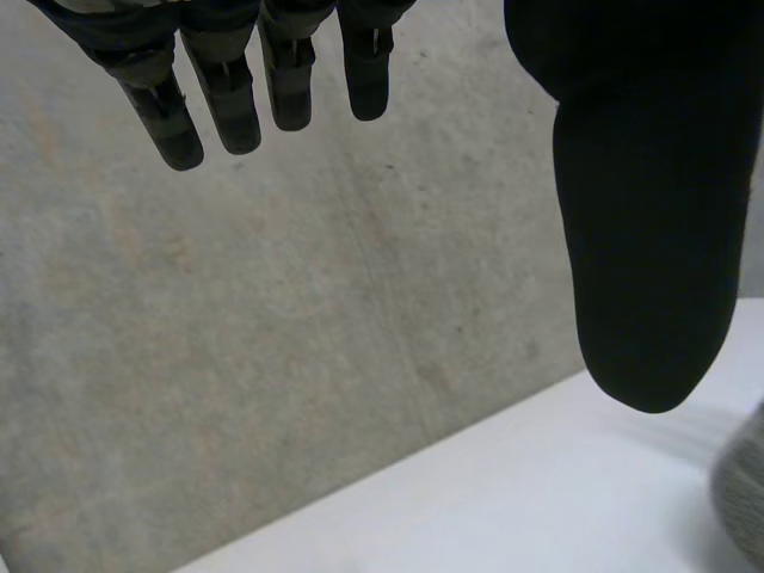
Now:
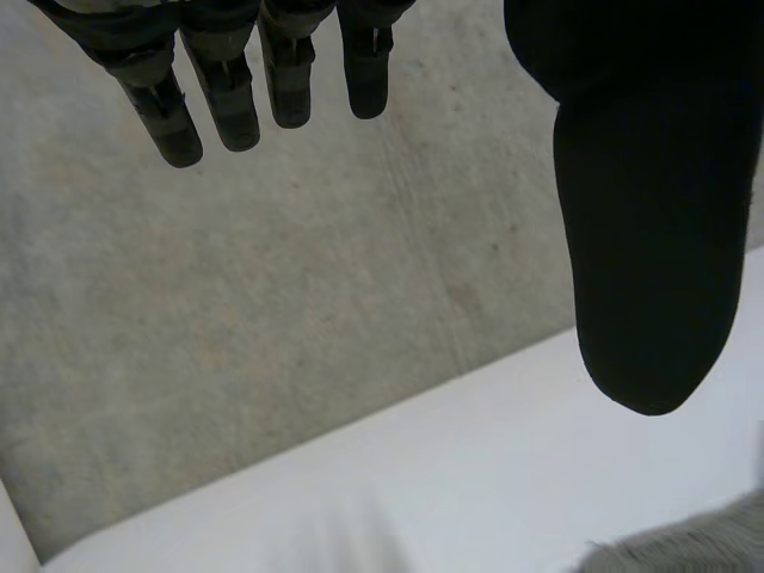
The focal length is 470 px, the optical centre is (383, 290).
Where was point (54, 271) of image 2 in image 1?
[57, 370]
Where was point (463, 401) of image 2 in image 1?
[432, 476]
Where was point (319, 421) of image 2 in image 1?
[302, 494]
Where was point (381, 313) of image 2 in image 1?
[358, 393]
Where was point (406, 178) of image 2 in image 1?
[379, 271]
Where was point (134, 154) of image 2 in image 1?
[131, 260]
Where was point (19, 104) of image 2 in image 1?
[26, 219]
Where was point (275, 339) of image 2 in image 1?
[261, 422]
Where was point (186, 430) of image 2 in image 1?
[181, 508]
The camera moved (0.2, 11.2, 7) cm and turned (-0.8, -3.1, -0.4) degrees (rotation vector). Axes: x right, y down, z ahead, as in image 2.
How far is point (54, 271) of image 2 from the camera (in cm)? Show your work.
Same point in image 1: (57, 370)
Lens distortion: small
Without the rotation = (57, 370) rotated by (0.8, 3.1, 0.4) degrees = (93, 358)
Parallax in y = 358 - 271 = 87 px
Pixels from centre = 358 - 290 = 68 px
Depth = (focal length * move down - pixels from centre * move ahead) / parallax = (470 * 11.2 - 68 * 7) / 87 = (5264 - 476) / 87 = 4788 / 87 = 55.0 cm
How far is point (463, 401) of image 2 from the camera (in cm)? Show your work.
Same point in image 1: (432, 476)
Lens distortion: small
Without the rotation = (432, 476) rotated by (0.8, 3.1, 0.4) degrees = (456, 470)
Parallax in y = 470 - 401 = 69 px
Pixels from centre = 470 - 290 = 180 px
Depth = (focal length * move down - pixels from centre * move ahead) / parallax = (470 * 11.2 - 180 * 7) / 69 = (5264 - 1260) / 69 = 4004 / 69 = 58.0 cm
